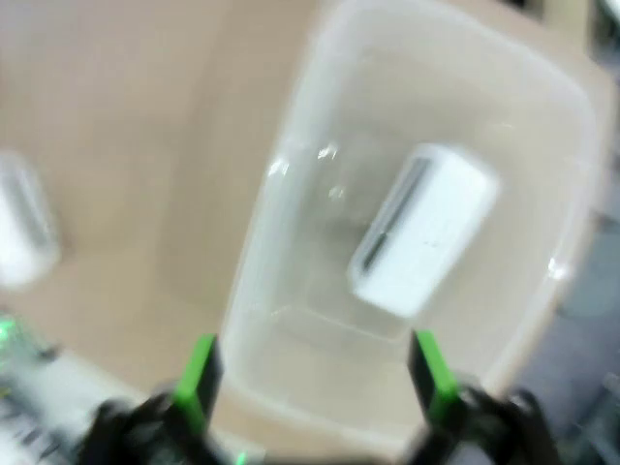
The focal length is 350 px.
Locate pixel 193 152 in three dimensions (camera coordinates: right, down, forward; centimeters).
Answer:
(-11.2, -8.4, 32.2)

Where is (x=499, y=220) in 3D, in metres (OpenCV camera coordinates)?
(0.183, -0.018, 0.307)

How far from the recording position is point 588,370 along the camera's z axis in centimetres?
127.8

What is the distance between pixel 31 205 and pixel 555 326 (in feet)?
5.644

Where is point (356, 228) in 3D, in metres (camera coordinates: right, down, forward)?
(0.043, -0.011, 0.326)

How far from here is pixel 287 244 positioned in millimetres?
338

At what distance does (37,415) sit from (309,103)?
104.9cm

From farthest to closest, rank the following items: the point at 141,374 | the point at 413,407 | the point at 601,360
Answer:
the point at 601,360, the point at 141,374, the point at 413,407

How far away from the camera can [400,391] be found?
0.371 m

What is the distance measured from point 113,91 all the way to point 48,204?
0.172 meters

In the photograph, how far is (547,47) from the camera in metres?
0.255

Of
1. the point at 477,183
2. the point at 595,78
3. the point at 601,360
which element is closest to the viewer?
the point at 477,183

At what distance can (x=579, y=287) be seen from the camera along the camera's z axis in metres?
0.853

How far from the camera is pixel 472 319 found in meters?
0.338

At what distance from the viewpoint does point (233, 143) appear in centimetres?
31.6

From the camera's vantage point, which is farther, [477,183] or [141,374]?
[141,374]

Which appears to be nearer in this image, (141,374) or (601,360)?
(141,374)

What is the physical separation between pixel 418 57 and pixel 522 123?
0.117 m

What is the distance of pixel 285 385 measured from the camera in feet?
1.267

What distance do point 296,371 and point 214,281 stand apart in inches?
5.35

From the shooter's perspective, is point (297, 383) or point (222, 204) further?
point (297, 383)

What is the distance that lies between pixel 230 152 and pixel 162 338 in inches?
9.29

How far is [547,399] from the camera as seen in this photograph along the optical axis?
1343 millimetres
